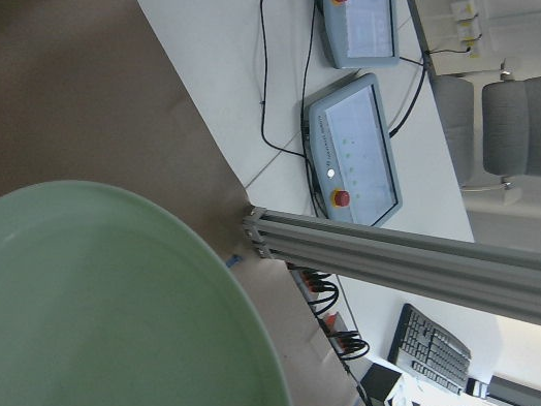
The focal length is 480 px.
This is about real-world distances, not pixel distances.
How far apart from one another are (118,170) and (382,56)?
64.9 cm

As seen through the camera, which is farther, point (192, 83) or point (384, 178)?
point (384, 178)

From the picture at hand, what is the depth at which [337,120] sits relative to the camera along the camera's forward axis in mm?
861

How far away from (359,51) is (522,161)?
1.524 metres

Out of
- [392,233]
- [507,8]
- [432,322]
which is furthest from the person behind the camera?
[507,8]

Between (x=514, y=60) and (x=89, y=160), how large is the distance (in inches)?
77.30

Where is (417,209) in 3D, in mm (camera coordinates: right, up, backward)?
(351, -15, -1157)

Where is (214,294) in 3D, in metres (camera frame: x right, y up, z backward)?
(-0.024, -0.040, -0.207)

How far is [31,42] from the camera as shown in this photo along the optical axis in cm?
41.0

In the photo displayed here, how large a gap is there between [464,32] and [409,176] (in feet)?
4.912

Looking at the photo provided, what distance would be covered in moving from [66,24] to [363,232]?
349 mm

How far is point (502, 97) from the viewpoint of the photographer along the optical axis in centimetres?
205.5

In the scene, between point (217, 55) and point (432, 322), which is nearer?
point (217, 55)

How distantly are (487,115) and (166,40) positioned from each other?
1.855 metres

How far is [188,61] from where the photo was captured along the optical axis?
655 millimetres

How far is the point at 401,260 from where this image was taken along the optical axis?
1.524ft

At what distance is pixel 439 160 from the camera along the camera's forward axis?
122.3 centimetres

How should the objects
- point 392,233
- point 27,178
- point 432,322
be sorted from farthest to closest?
point 432,322
point 392,233
point 27,178

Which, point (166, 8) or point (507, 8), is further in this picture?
point (507, 8)

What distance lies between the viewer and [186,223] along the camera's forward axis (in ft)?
1.800

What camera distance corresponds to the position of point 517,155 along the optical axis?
82.12 inches

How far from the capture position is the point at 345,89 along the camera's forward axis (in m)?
0.868

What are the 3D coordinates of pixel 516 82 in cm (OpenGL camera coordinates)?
(104.2, 51.2, -204.4)
